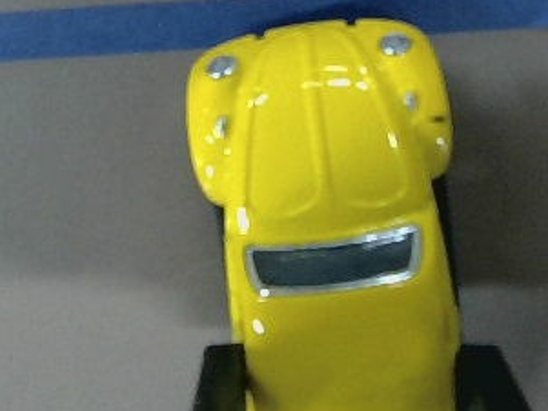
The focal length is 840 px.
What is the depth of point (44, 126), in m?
0.178
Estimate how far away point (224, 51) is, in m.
0.158
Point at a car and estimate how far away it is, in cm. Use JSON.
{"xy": [319, 119], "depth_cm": 14.8}
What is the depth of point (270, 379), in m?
0.148
